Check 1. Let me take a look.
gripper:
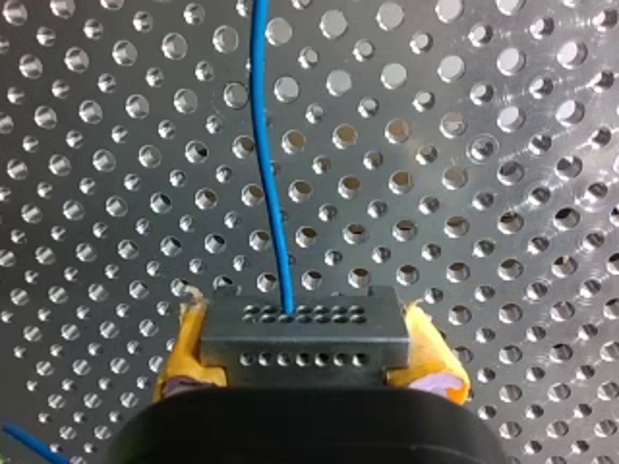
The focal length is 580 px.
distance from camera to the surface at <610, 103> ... 20.9 cm.
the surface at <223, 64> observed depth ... 22.0 cm.
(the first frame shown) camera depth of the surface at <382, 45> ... 21.1 cm.
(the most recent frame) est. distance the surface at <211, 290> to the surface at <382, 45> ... 12.5 cm.
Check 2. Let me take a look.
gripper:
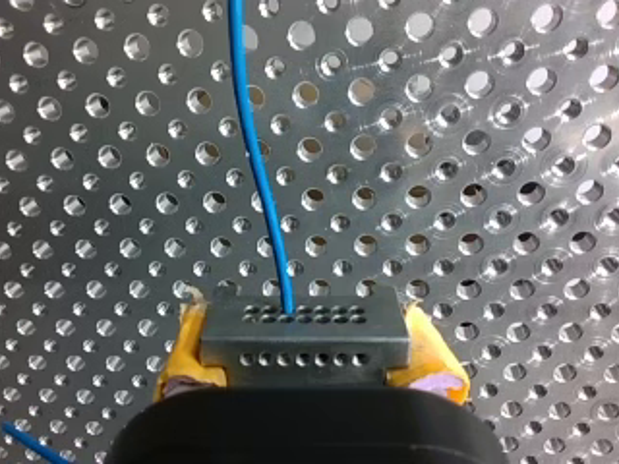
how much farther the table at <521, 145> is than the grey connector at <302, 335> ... 9.7 cm.
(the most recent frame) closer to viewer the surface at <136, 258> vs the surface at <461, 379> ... The surface at <461, 379>.
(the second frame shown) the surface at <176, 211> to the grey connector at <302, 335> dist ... 13.7 cm.
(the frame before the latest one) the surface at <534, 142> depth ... 21.8 cm.
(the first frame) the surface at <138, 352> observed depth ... 27.5 cm.
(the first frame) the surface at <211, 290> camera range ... 25.7 cm.
